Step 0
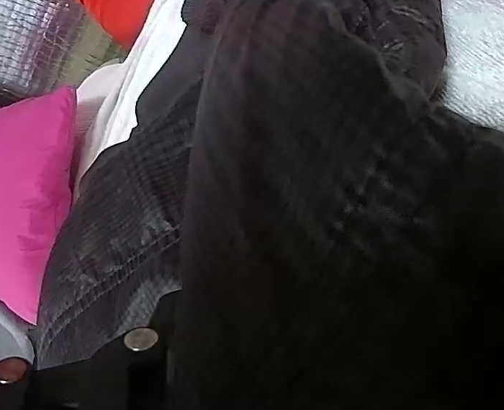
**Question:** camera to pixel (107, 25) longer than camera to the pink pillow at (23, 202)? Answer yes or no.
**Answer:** Yes.

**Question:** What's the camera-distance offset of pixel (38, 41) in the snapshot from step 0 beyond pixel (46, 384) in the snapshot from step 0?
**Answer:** 90.3 cm.

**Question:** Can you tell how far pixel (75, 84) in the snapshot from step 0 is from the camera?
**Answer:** 110.8 cm.

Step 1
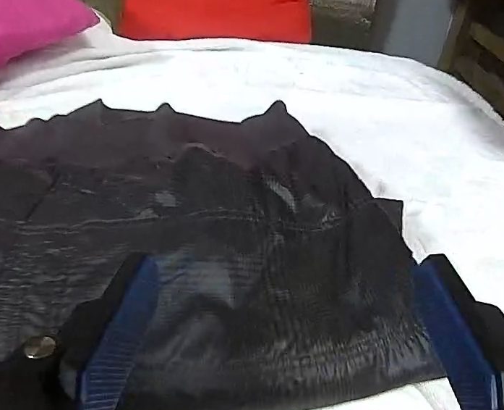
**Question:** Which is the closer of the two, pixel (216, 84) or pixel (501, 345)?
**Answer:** Pixel (501, 345).

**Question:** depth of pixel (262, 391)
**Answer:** 23.9 cm.

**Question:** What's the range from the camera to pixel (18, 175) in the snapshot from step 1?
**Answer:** 34.2 cm.

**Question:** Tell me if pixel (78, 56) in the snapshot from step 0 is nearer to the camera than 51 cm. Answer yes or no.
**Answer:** No.

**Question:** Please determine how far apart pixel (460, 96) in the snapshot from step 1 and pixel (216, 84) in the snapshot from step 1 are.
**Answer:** 39.6 cm.

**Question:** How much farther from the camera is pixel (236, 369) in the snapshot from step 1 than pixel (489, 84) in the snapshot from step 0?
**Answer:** 10.2 cm.

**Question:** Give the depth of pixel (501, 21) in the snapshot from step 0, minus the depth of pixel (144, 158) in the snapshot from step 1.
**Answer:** -25.5 cm.

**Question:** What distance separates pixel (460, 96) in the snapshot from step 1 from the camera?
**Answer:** 65.7 cm.

